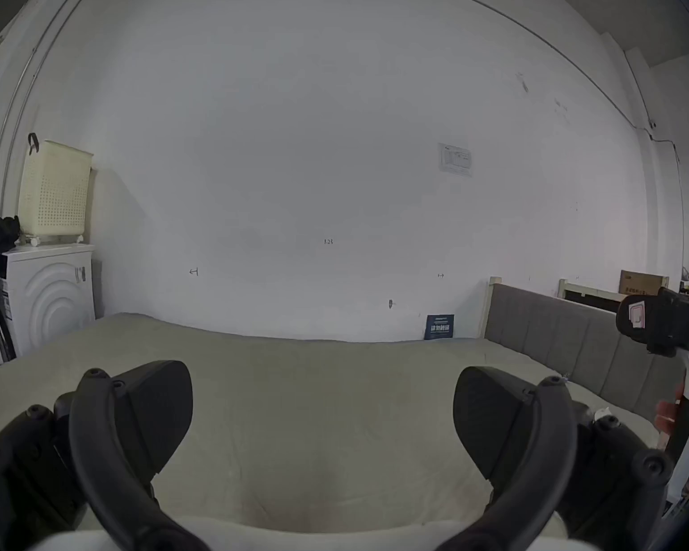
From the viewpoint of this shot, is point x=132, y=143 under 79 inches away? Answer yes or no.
Yes
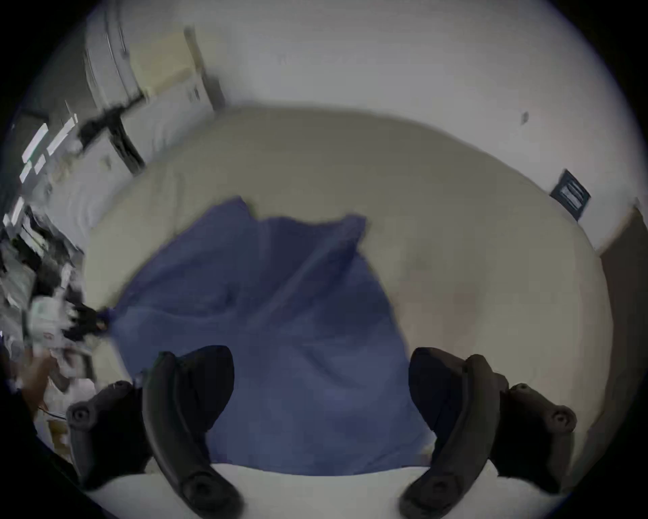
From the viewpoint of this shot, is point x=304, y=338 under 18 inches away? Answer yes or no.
Yes
